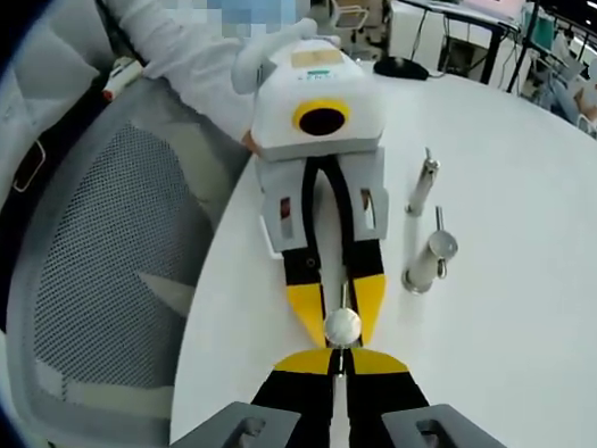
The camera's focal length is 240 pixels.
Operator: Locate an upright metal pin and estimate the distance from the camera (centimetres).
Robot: (x=342, y=328), 11 centimetres
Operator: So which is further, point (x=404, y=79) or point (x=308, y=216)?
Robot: point (x=404, y=79)
